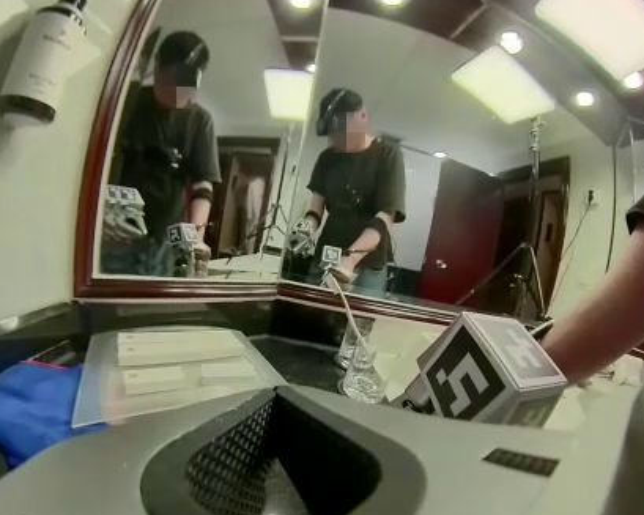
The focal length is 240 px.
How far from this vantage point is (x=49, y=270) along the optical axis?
18.0 cm

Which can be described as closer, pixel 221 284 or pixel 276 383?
pixel 276 383

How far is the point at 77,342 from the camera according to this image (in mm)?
228

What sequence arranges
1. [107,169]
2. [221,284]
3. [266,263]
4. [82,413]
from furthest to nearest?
[266,263] → [221,284] → [107,169] → [82,413]

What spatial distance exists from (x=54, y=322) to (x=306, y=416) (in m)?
0.365

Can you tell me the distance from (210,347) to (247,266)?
0.183 metres

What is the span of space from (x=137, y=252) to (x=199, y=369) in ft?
0.676

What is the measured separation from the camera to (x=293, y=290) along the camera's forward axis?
51.6cm

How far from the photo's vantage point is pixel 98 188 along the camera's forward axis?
23.3 centimetres

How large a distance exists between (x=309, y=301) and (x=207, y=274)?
0.754 feet

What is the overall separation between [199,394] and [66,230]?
0.281 m

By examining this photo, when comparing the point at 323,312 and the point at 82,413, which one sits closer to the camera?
the point at 82,413

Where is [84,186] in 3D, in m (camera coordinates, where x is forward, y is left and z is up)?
(0.215, 0.311, 0.103)

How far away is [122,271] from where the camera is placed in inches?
11.13

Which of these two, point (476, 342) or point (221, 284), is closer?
point (476, 342)

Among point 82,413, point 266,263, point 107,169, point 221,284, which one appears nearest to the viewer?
point 82,413

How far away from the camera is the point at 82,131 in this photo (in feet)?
0.633

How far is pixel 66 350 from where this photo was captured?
0.207 m

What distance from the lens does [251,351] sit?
0.365m

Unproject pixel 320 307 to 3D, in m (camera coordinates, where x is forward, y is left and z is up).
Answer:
(0.526, 0.002, -0.112)

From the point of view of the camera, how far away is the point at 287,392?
9.5 cm

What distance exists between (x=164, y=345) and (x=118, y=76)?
40.8 cm

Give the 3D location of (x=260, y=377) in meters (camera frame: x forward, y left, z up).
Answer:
(0.296, 0.080, -0.166)
